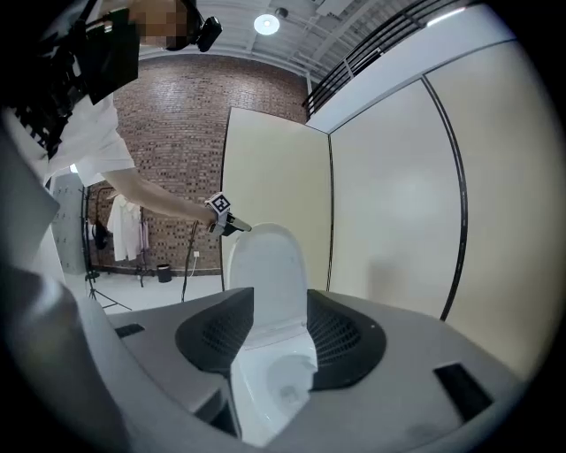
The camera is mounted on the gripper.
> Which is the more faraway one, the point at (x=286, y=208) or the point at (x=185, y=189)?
The point at (x=185, y=189).
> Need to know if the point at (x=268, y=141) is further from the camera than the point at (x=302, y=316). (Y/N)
Y.
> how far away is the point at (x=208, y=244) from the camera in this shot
Approx. 80.9 in.
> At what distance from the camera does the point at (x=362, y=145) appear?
Approx. 30.4 in.
